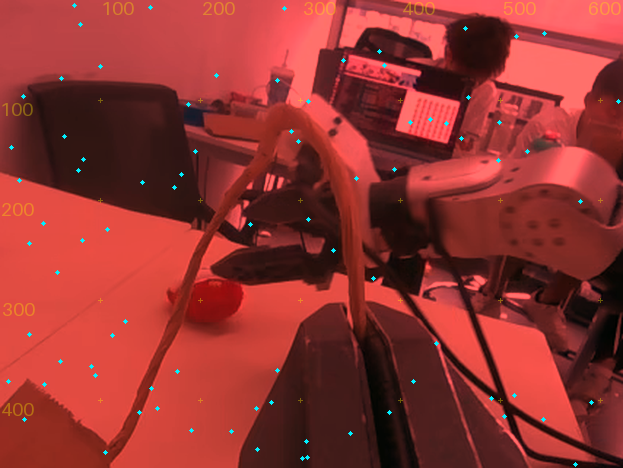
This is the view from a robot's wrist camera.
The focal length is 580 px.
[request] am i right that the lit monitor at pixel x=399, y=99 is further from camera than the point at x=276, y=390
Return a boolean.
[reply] True
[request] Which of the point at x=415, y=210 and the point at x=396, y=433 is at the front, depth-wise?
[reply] point at x=396, y=433
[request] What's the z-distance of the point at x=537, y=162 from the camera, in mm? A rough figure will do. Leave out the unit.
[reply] 347
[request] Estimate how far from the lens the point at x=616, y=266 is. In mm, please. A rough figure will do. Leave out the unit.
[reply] 340
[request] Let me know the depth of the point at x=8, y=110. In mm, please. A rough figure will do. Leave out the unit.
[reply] 1033
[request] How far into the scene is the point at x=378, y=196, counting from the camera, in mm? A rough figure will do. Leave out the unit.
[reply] 380
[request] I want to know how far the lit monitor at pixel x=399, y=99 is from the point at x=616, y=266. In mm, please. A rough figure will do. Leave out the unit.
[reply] 1108
